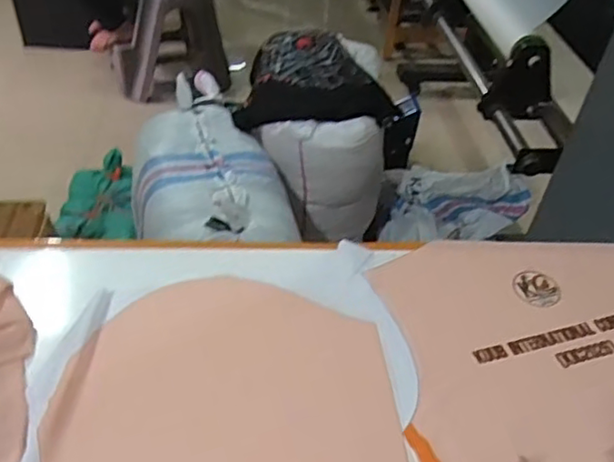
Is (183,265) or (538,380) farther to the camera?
(183,265)

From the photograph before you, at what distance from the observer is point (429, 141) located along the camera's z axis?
2615 millimetres

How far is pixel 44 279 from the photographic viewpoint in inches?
32.51

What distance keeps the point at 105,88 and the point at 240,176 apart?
1.578 metres

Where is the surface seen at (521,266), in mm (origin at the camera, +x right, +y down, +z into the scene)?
(321, 52, 916)

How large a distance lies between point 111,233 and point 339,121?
27.13 inches

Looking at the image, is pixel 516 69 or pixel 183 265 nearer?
pixel 183 265

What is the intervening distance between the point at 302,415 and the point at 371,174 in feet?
2.911

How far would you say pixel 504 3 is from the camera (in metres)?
2.131

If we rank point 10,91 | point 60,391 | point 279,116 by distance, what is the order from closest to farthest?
point 60,391
point 279,116
point 10,91

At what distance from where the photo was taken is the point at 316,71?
60.71 inches

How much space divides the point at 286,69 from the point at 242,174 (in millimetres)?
405

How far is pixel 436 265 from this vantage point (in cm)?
88.6

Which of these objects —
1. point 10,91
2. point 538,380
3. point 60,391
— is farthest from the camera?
point 10,91

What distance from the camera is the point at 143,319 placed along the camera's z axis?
78.3cm

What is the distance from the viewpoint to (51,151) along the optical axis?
233.9 centimetres

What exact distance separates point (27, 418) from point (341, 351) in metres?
0.364

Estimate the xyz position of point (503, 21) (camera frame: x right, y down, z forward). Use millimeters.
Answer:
(696, -741, 2168)

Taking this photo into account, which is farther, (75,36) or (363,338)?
(75,36)

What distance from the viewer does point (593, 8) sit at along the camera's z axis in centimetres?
154.9

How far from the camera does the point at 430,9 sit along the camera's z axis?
2.363 meters

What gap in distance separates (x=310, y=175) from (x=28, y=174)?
4.254 feet

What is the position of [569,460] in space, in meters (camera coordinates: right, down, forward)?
(0.298, 0.261, 0.697)
